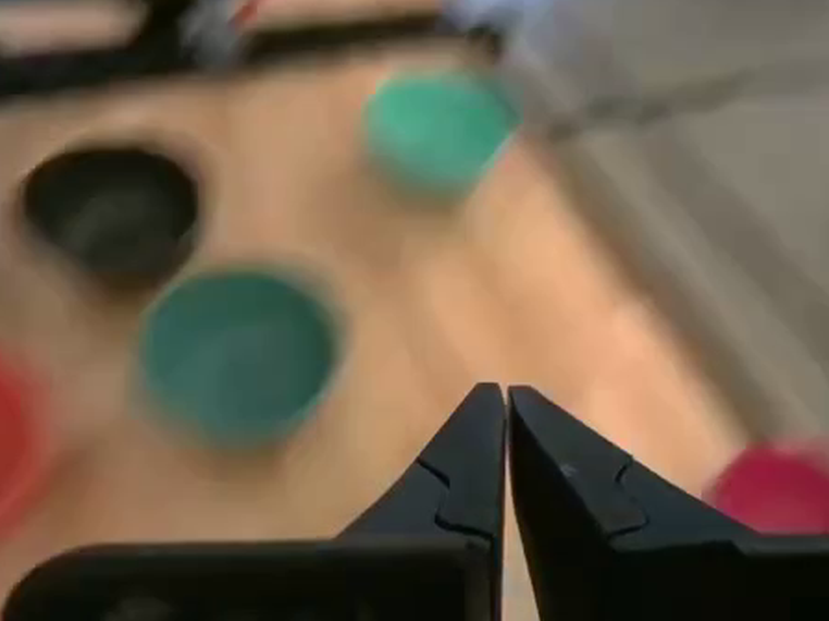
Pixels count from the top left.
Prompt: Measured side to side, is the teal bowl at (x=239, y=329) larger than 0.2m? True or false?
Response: false

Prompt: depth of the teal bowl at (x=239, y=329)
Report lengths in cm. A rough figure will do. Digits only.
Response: 50

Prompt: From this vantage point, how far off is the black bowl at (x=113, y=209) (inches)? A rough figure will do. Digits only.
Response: 21

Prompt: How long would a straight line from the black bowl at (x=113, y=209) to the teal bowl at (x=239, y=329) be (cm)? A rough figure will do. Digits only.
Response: 17

